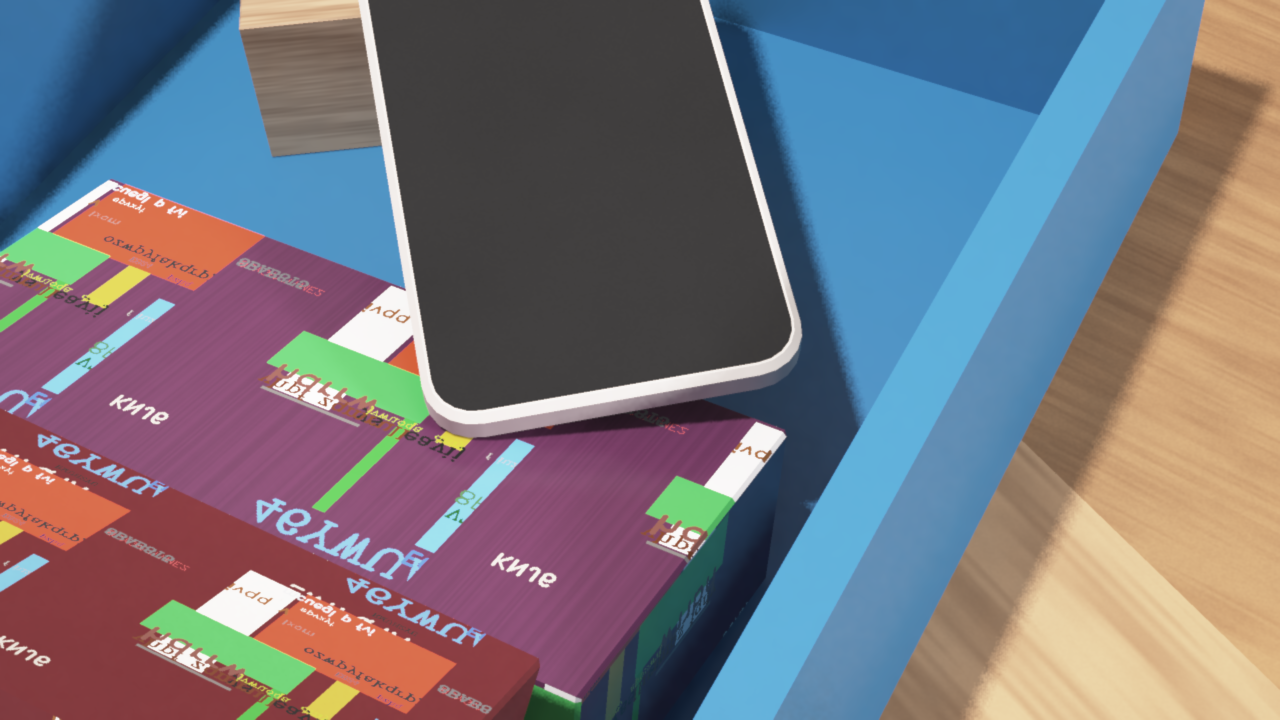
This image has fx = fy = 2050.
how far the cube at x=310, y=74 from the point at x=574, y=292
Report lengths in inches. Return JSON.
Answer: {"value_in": 5.0}
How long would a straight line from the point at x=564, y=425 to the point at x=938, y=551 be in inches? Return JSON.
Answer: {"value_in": 3.1}
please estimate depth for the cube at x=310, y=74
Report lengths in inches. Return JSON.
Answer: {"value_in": 19.6}
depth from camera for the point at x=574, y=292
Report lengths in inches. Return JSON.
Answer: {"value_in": 15.9}
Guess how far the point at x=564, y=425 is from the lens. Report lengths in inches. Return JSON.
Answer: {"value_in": 15.7}
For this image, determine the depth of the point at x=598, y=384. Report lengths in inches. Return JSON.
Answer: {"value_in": 15.4}
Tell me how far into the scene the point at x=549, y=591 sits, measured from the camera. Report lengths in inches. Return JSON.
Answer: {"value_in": 14.2}
